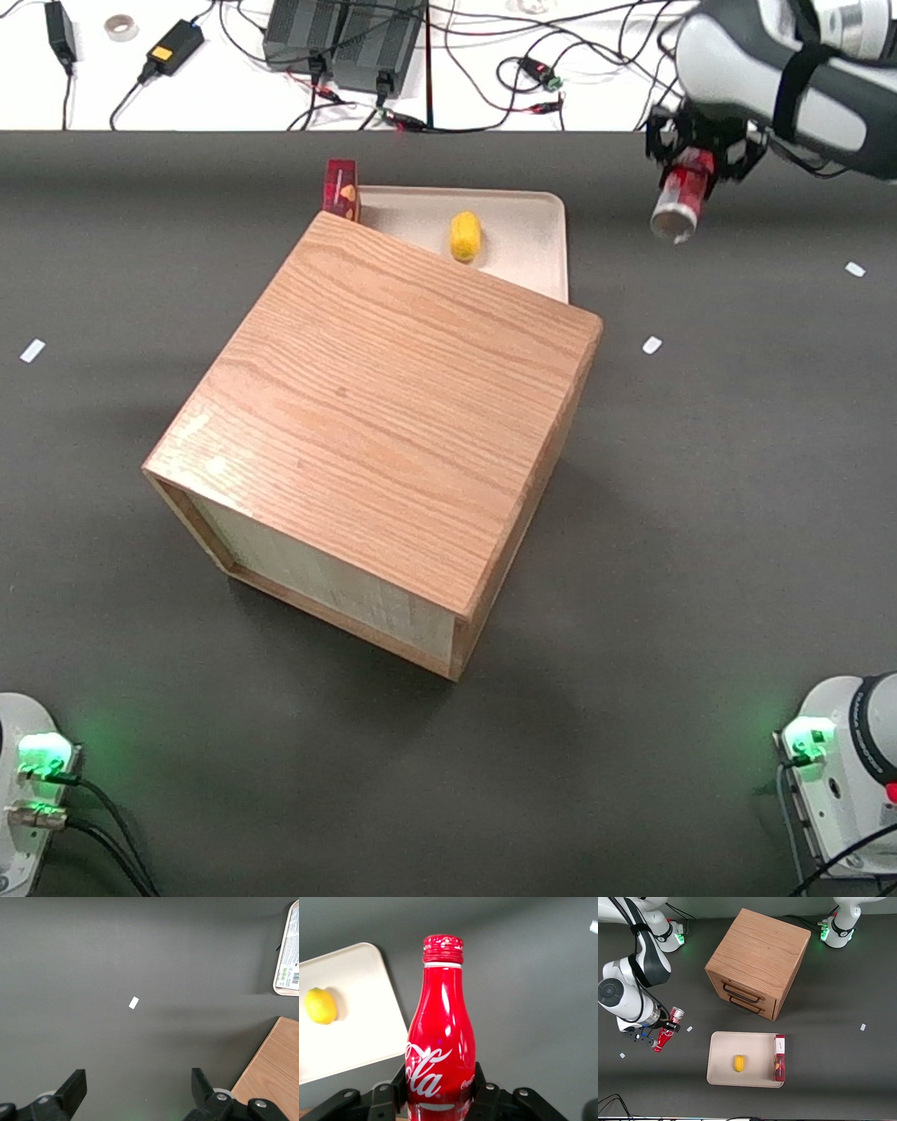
Seen from the camera, the bottle at 441,1037 lies at a depth of 11 cm.
Going straight from the tray at 369,1037 to the spot at pixel 369,936 covers 23 cm.
From the lens, the tray at 369,1037 is about 42 cm away.
